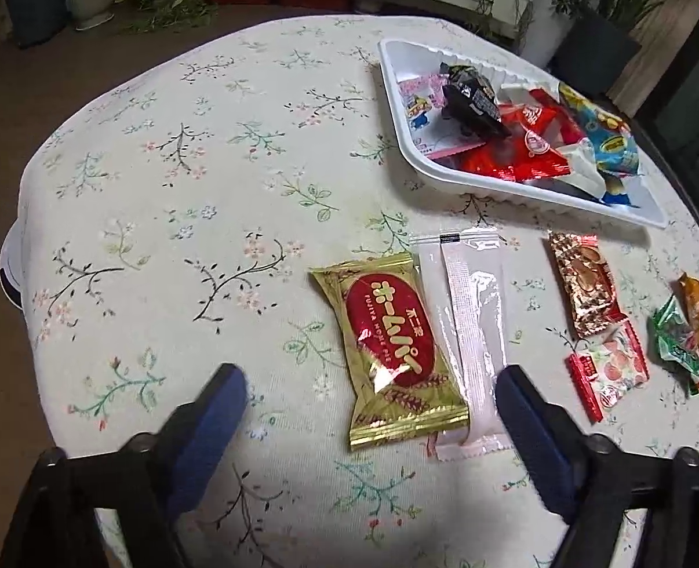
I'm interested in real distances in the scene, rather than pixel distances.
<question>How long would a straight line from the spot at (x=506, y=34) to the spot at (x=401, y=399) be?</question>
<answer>2094 millimetres.</answer>
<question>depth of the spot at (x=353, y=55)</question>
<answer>321 millimetres.</answer>
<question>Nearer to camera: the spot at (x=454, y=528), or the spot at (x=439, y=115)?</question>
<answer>The spot at (x=454, y=528).</answer>
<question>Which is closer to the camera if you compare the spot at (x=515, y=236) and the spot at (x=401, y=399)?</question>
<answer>The spot at (x=401, y=399).</answer>
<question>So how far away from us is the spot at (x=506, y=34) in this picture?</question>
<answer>1466 millimetres.</answer>
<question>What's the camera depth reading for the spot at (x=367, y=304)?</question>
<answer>174 millimetres.</answer>
